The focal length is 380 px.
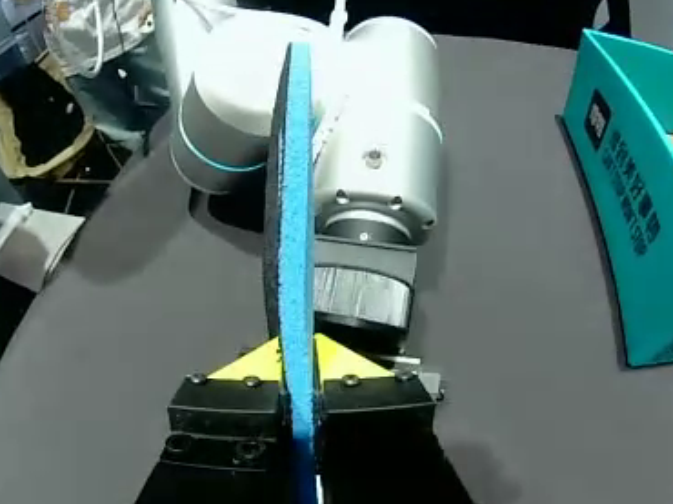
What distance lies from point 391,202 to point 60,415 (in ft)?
1.138

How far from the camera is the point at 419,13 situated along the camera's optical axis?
2.093 meters

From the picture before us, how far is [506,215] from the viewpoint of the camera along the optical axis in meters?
0.381

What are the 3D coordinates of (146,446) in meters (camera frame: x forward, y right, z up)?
(0.262, -0.150, -0.167)

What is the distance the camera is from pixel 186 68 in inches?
12.62

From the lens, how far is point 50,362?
30.4cm

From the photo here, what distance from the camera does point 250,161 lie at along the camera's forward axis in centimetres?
30.7

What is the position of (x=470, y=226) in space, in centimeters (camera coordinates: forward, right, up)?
(37.9, 13.7, 2.3)

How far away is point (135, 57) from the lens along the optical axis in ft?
3.002

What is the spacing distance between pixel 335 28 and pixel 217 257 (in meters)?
0.245

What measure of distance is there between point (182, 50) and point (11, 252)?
0.771m

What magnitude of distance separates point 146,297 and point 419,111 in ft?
1.001

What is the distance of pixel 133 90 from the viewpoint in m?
1.006

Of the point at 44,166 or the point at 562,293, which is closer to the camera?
the point at 562,293

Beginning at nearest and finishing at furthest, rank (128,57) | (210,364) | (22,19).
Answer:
(210,364) < (128,57) < (22,19)

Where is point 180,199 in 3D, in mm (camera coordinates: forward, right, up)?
(433, -186, 61)

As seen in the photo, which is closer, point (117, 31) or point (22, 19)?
point (117, 31)

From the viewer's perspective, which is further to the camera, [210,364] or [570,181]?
[570,181]

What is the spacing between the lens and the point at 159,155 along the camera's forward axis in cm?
49.2

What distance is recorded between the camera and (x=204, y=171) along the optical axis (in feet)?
1.071

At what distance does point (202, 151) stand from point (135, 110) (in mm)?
981

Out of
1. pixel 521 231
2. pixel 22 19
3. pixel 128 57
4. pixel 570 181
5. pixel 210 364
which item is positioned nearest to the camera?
pixel 210 364

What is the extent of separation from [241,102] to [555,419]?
343mm
